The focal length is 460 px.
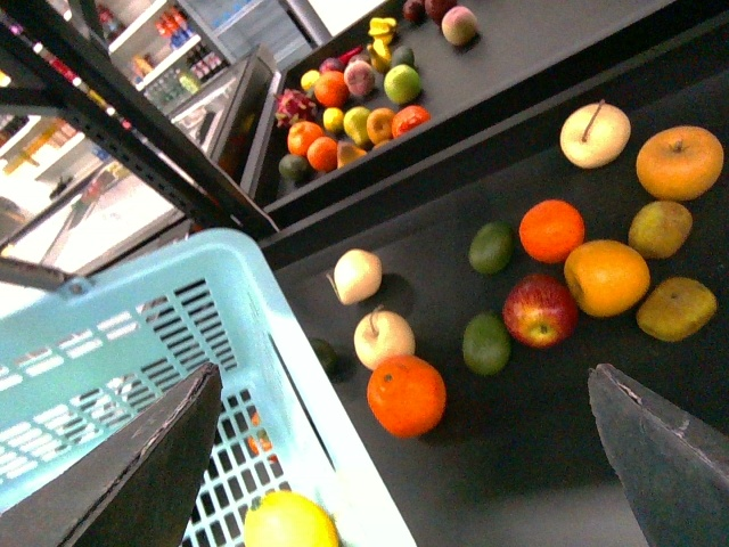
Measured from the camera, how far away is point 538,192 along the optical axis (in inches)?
26.46

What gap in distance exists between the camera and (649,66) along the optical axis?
62.5 cm

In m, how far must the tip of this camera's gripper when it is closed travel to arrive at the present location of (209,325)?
0.30

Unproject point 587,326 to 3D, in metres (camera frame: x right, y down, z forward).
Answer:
(0.257, 0.055, 0.521)

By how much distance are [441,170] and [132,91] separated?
521mm

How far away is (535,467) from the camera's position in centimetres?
47.1

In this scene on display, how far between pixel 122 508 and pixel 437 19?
4.494 ft

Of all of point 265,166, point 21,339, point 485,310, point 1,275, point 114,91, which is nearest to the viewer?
point 1,275

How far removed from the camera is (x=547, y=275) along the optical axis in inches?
23.01

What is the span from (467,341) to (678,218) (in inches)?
10.70

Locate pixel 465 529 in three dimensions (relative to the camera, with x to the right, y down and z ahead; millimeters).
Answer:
(106, 264, 475)

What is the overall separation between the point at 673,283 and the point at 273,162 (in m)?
0.94

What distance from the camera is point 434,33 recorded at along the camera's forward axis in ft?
3.92

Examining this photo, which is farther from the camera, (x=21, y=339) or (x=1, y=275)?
(x=21, y=339)

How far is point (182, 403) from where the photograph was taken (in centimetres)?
8.3

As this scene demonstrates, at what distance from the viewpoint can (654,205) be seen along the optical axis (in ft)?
1.71

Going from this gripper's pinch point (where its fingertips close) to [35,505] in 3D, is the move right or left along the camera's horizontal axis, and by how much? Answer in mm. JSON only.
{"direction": "left", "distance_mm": 53}

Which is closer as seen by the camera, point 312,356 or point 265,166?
point 312,356

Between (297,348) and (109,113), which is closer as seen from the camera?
(297,348)

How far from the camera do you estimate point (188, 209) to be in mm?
853

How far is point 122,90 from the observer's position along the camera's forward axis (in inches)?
28.21

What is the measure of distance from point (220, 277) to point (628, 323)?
433mm

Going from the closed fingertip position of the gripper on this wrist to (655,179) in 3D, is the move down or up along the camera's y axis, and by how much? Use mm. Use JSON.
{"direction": "up", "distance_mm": 141}

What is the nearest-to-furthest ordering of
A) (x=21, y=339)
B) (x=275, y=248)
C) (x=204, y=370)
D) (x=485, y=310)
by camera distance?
(x=204, y=370) < (x=21, y=339) < (x=485, y=310) < (x=275, y=248)

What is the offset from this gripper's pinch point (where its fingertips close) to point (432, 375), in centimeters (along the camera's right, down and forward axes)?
(7.2, 9.1, 43.4)

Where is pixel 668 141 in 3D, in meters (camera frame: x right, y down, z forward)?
(0.357, -0.162, 0.529)

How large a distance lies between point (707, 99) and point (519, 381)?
46.2 centimetres
